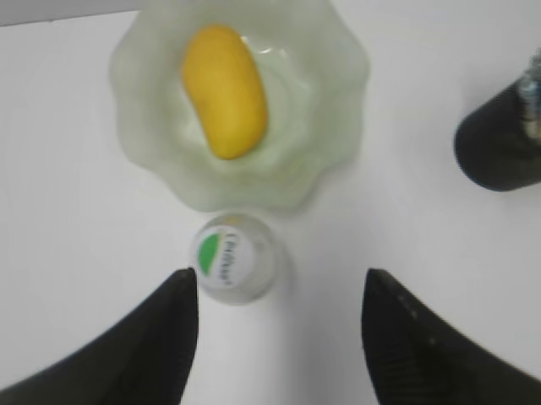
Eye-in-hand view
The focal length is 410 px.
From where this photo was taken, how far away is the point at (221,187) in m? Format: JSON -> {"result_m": 0.339}
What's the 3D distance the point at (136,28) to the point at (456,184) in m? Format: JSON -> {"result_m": 0.302}
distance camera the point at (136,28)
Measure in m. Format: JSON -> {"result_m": 0.330}
